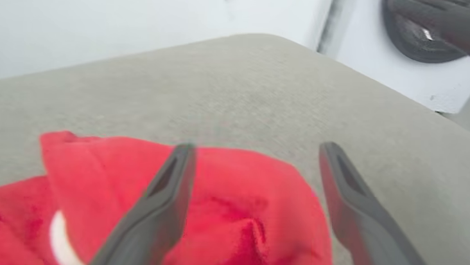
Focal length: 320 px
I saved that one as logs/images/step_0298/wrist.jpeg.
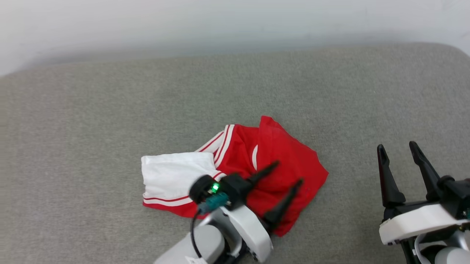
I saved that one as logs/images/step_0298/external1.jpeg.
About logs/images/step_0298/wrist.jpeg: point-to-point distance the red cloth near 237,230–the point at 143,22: 56.4 cm
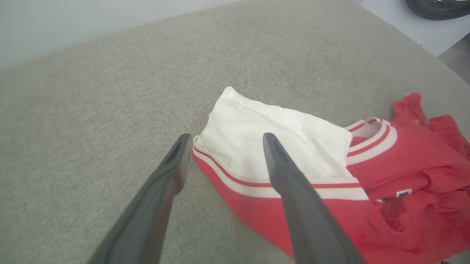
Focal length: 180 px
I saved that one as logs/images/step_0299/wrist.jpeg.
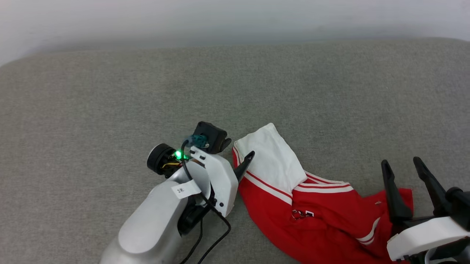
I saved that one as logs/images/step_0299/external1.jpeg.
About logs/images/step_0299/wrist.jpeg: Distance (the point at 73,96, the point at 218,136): 17.1 cm
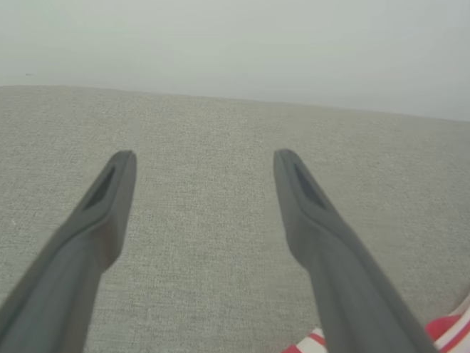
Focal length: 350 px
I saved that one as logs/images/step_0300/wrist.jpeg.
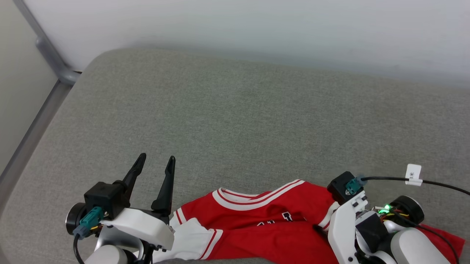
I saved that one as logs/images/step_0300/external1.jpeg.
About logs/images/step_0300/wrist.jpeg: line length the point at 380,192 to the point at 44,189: 31.1 cm
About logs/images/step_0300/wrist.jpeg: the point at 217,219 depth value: 29.7 cm
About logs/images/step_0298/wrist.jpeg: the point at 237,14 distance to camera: 77.2 cm
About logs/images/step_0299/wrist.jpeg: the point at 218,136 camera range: 17.0 cm
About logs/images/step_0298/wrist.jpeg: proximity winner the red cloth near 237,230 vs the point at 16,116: the red cloth near 237,230
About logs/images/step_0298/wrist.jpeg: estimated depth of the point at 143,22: 61.4 cm
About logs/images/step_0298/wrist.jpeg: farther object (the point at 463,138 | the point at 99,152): the point at 463,138
